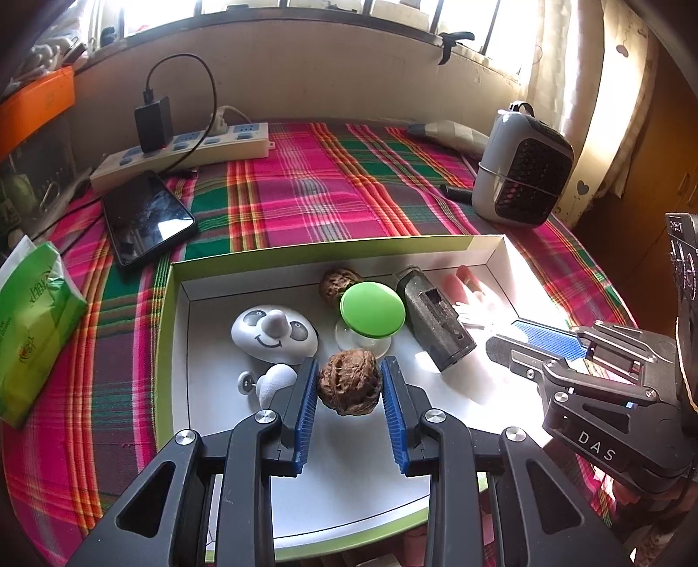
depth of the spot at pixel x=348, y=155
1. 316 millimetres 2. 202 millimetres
1.
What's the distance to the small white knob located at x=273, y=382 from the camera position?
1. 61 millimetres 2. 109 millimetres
2.
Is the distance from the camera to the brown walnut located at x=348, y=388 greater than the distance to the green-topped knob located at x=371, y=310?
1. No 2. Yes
1.
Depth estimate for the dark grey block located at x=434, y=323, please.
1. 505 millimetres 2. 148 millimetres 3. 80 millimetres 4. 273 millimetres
2.
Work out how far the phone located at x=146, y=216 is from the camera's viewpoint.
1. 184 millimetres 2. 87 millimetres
1.
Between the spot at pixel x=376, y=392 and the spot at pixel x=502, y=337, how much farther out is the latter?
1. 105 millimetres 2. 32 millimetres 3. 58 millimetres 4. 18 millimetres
2.
